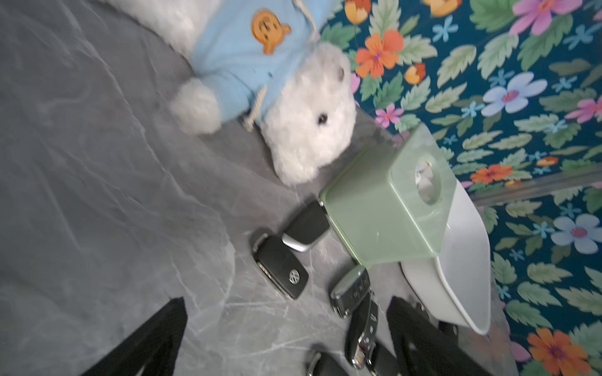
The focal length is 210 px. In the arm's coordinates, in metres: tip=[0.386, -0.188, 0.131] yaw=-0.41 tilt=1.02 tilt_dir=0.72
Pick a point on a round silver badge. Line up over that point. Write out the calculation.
Round silver badge: at (293, 276)
Where the gripper would land: (213, 298)
Gap right in the picture ≈ 0.072 m
Gap up in the picture ≈ 0.017 m
Picture right, in the arm's axes = (cos(yaw), sin(yaw)) = (cos(-0.41), sin(-0.41)) = (0.917, -0.399)
Picture up, in the arm's axes = (-sin(yaw), cos(yaw)) = (0.399, 0.917)
Move = gap right × picture right + gap up × picture up = 0.072 × (0.917, -0.399) + 0.017 × (0.399, 0.917) = (0.073, -0.013) m
Target = tip + move = (0.386, -0.188) + (0.073, -0.013) = (0.459, -0.201) m
Distance to move = √(0.073² + (-0.013)²) = 0.074 m
Lined up before the move (within 0.02 m)? 0.074 ≥ 0.02, so no
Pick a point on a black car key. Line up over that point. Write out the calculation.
Black car key: at (279, 264)
Where the gripper would land: (213, 298)
Gap right in the picture ≈ 0.056 m
Gap up in the picture ≈ 0.027 m
Picture right, in the arm's axes = (cos(yaw), sin(yaw)) = (cos(-0.41), sin(-0.41)) = (0.917, -0.399)
Picture up, in the arm's axes = (-sin(yaw), cos(yaw)) = (0.399, 0.917)
Move = gap right × picture right + gap up × picture up = 0.056 × (0.917, -0.399) + 0.027 × (0.399, 0.917) = (0.062, 0.002) m
Target = tip + move = (0.386, -0.188) + (0.062, 0.002) = (0.448, -0.186) m
Distance to move = √(0.062² + 0.002²) = 0.062 m
Lined up before the move (within 0.02 m)? 0.062 ≥ 0.02, so no
